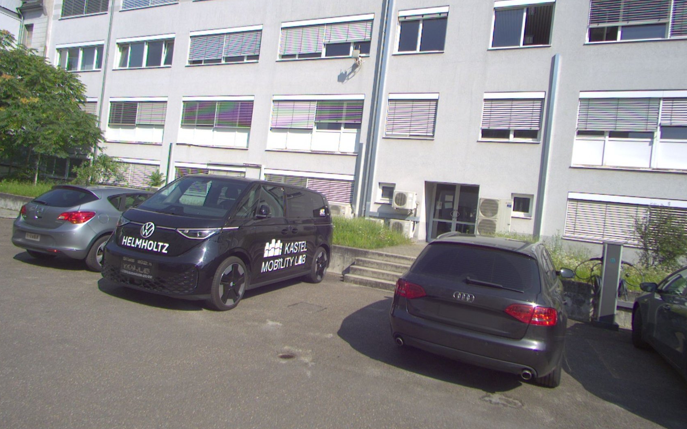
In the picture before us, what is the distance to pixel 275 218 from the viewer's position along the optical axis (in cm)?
647

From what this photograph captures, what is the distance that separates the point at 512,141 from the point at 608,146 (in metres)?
2.73

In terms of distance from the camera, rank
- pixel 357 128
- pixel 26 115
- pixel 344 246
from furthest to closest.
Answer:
1. pixel 26 115
2. pixel 357 128
3. pixel 344 246

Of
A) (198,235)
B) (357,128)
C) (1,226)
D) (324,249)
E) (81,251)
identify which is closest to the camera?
(198,235)

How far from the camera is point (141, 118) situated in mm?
20632

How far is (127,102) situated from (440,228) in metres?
17.3

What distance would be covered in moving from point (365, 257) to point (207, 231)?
475 cm

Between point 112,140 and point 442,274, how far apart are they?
2247 centimetres

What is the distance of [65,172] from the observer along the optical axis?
994 inches

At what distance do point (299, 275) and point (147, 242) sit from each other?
2.91 metres

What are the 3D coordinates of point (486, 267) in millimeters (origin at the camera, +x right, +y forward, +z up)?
(1472, 4148, -525)

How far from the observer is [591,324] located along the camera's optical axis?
7316mm

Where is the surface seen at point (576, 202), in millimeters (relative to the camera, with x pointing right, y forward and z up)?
(7318, 12637, 374)

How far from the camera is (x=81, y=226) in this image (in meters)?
6.57

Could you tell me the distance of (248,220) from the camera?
19.7ft

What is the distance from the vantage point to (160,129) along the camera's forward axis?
2022 centimetres

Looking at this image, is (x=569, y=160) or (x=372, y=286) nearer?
(x=372, y=286)

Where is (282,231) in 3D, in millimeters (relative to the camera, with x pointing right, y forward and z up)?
(-1034, 6834, -286)

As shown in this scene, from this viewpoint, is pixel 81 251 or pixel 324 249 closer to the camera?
pixel 81 251

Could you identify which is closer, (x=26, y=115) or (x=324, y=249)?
(x=324, y=249)

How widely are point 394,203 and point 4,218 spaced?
13.1 meters

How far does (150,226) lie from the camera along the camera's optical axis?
208 inches

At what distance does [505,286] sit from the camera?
3840 millimetres
